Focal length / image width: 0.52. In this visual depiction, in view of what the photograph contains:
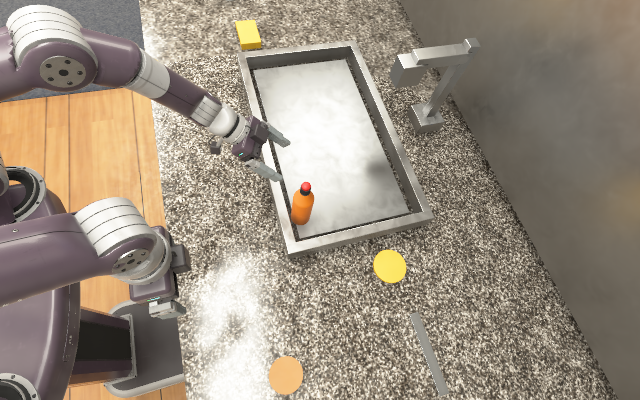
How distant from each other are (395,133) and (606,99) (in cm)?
57.2

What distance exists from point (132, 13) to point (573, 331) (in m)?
3.290

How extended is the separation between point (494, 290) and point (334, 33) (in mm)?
1186

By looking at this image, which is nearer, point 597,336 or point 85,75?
point 85,75

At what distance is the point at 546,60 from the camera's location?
0.952 metres

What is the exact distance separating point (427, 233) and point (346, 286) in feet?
1.086

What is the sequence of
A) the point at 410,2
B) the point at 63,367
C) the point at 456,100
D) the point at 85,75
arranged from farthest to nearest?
the point at 410,2
the point at 456,100
the point at 63,367
the point at 85,75

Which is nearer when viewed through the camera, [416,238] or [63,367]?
[63,367]

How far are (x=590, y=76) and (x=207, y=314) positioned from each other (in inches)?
46.18

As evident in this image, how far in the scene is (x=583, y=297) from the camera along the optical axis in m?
0.993

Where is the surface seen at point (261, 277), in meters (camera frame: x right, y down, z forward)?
(-0.172, 0.227, 0.993)

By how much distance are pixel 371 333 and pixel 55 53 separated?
91.8cm

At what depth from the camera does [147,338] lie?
1494mm

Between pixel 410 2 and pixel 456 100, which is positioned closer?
pixel 456 100

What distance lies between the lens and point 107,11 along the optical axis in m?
2.590

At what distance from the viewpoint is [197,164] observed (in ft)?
3.678

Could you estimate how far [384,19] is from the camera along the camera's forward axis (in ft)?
5.068

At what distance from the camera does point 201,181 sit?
1097mm

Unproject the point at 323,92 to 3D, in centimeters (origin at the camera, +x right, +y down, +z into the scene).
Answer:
(1.3, -41.2, 129.9)

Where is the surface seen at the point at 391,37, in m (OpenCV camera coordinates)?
(0.317, -0.719, 1.500)

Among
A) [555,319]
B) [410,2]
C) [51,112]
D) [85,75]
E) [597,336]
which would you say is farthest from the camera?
[51,112]

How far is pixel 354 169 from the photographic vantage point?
46.11 inches

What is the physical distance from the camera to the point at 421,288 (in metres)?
1.039
